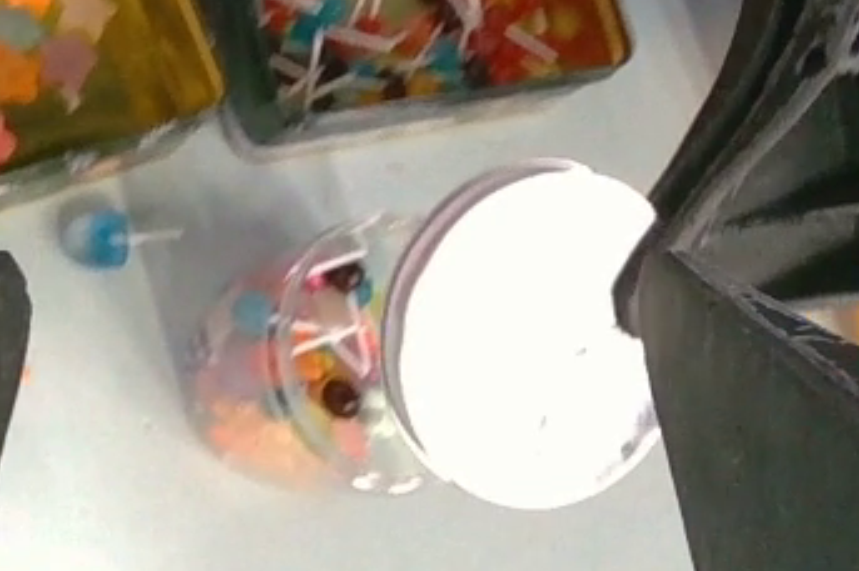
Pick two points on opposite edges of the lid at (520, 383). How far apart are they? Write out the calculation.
True span: about 8.5 cm
Opposite edges: (518, 166), (522, 507)
Span in the image = sqrt((522 - 518)^2 + (507 - 166)^2) = 341 px
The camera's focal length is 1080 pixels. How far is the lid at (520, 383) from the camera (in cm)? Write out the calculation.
Depth = focal length * true span / span in the image = 1080 * 8.5 / 341 = 26.9 cm
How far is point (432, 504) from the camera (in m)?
0.420
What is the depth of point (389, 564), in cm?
40.7
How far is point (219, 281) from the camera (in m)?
0.410
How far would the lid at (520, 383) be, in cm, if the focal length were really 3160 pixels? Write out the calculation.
Depth = focal length * true span / span in the image = 3160 * 8.5 / 341 = 78.8 cm
